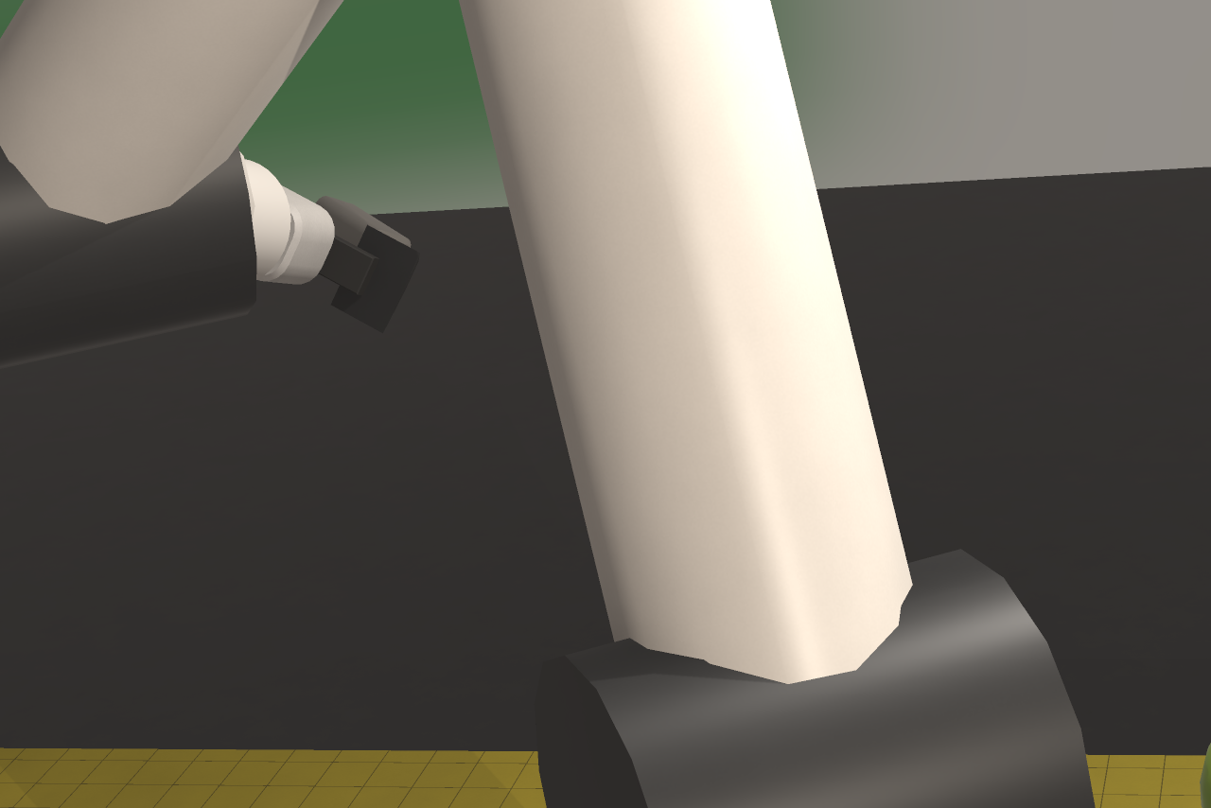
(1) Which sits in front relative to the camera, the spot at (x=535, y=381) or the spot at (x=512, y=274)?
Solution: spot at (x=535, y=381)
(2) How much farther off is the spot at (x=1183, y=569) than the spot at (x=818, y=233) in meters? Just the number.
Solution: 2.77
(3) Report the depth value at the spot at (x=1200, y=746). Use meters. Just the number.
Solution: 2.96
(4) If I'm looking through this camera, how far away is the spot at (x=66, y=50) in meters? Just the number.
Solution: 0.77
